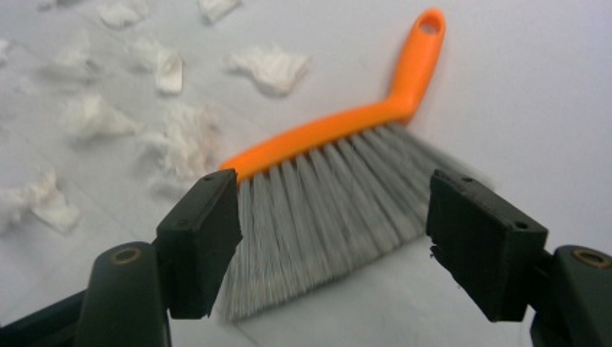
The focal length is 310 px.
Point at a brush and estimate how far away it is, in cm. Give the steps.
Location: (334, 177)
Opposite edges: (304, 126), (395, 247)
Size in pixels = sqrt((395 - 304)**2 + (247 - 126)**2) = 151 px
Real size ~ 7.7 cm
Distance = focal length * real size / size in pixels = 310 * 7.7 / 151 = 15.8 cm
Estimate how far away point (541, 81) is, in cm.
21.5
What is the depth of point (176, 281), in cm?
6.9
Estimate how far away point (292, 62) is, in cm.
21.4
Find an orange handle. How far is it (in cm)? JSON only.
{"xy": [345, 123], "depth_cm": 17.1}
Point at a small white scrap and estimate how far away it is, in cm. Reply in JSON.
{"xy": [277, 68], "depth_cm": 21.1}
